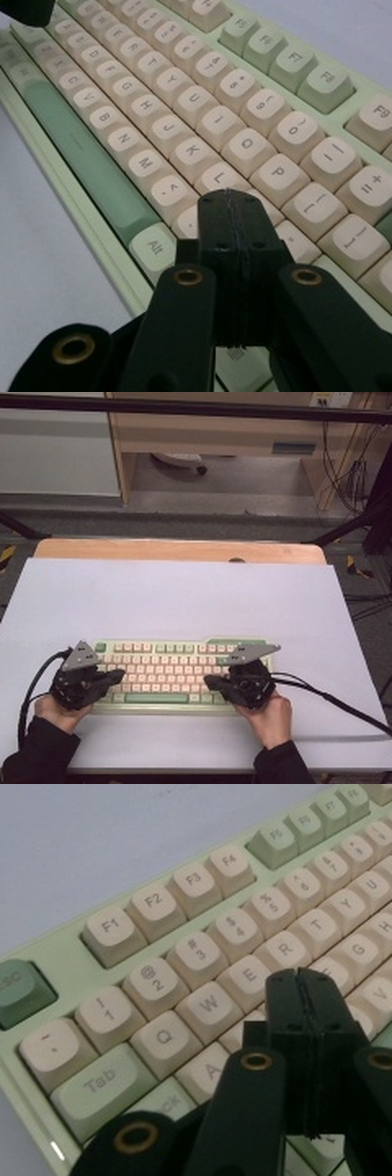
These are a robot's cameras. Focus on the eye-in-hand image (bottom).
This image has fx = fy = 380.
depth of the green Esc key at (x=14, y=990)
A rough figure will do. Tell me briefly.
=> Roughly 5 inches from the viewpoint.
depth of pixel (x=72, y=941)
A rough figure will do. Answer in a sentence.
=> The camera is 6 inches from pixel (x=72, y=941).
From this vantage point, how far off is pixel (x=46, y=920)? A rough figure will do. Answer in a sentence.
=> Pixel (x=46, y=920) sits about 8 inches away.
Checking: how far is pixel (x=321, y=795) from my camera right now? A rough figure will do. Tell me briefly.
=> Looks like 7 inches.
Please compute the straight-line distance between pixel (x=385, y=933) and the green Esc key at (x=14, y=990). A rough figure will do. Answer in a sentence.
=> I'd say 5 inches.
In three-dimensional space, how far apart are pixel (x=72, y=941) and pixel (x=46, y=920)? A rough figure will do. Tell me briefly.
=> About 2 inches, straight-line.
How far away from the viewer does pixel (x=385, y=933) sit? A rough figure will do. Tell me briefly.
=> 6 inches, roughly.
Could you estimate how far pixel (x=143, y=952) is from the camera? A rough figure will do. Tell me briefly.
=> 6 inches.
